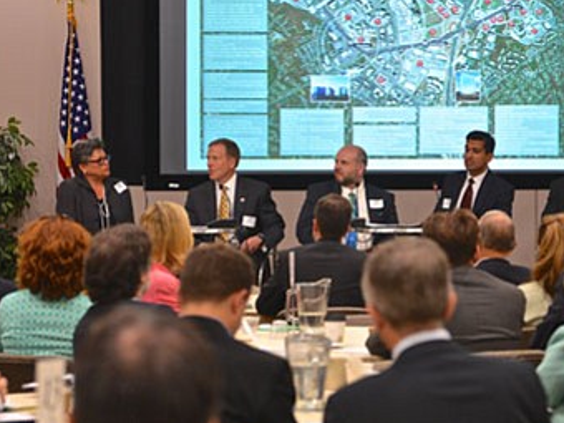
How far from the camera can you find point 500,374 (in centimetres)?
579

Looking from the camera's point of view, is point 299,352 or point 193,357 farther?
point 299,352

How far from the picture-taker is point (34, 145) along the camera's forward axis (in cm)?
2016

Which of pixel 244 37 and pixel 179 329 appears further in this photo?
pixel 244 37

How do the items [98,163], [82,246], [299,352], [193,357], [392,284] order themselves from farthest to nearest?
[98,163], [82,246], [299,352], [392,284], [193,357]

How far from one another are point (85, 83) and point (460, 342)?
417 inches

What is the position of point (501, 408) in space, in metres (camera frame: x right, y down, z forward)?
(0.51, 0.45, 5.75)

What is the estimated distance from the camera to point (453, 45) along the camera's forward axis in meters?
19.7

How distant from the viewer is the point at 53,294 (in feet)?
30.9

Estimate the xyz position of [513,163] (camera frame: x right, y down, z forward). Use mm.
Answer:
(1825, -380, 19737)

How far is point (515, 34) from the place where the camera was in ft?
64.3

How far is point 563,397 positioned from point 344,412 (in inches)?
92.8

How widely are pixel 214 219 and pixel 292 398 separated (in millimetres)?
10491

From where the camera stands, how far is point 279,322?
451 inches

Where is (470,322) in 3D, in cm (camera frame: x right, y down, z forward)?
(74, 43, 976)

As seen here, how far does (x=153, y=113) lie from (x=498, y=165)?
2.75m

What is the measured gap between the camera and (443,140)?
64.5 feet

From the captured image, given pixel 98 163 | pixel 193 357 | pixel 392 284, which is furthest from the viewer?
pixel 98 163

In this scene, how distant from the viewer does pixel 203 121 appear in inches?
776

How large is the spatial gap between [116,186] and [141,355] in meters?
14.2

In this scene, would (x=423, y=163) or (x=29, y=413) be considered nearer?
(x=29, y=413)

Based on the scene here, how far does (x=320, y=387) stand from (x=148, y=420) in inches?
193

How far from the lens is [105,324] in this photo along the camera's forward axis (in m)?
3.14
